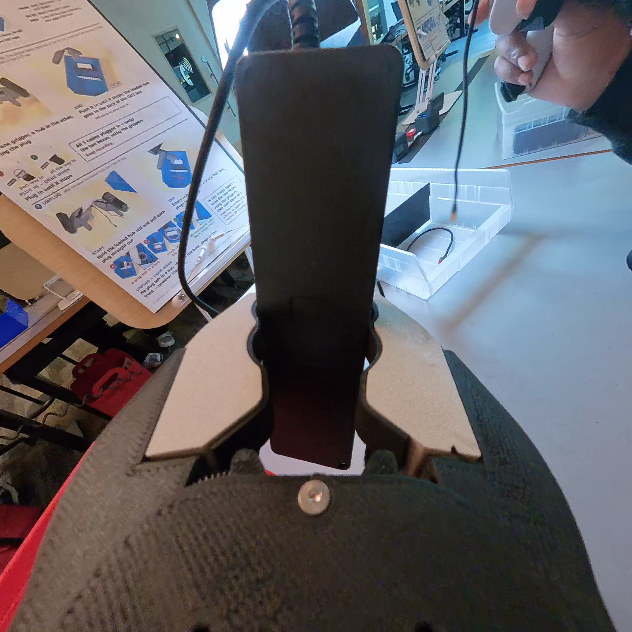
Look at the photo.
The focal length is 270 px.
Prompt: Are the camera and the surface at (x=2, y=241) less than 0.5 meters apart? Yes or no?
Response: no

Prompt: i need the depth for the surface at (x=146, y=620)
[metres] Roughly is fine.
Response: 0.04 meters

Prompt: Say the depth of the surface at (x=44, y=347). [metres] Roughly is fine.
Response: 1.21 meters

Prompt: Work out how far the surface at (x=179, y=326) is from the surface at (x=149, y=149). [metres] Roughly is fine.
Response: 1.93 meters

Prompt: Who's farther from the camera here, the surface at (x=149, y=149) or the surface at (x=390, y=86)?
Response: the surface at (x=149, y=149)

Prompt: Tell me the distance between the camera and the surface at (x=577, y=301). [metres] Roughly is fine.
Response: 0.33 meters

